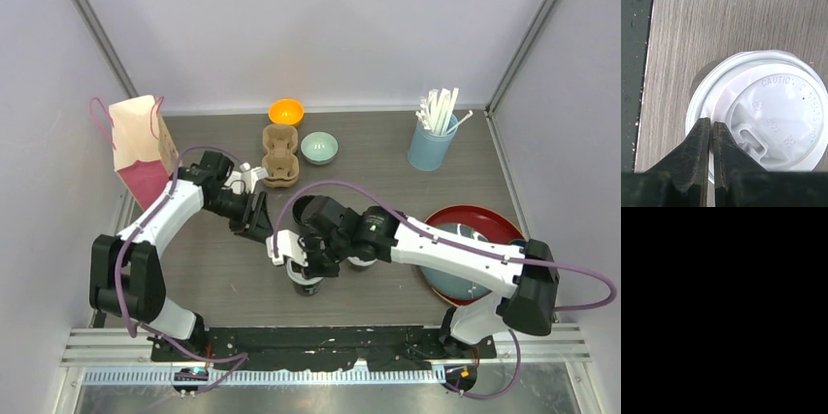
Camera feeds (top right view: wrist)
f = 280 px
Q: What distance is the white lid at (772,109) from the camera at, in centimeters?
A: 15.8 centimeters.
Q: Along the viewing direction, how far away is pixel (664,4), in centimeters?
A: 28.1 centimeters.
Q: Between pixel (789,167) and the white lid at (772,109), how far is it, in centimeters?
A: 3.8 centimeters.
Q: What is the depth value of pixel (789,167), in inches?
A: 6.6 inches.
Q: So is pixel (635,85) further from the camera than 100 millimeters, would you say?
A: Yep.
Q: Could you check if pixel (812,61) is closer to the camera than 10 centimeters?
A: Nope.
